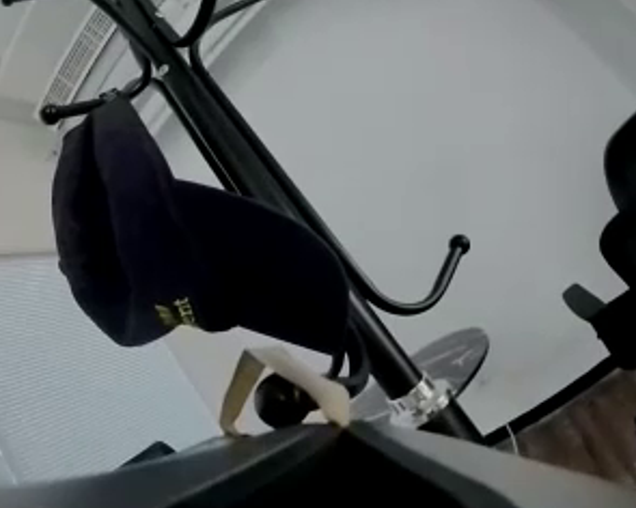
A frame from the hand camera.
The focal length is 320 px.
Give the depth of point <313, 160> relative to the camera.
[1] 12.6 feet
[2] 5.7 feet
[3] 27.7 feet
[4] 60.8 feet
2
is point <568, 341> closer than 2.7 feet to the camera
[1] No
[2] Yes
1
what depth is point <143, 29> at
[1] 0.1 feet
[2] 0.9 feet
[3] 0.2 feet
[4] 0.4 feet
2
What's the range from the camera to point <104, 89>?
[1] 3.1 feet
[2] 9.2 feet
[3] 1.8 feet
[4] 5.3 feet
4
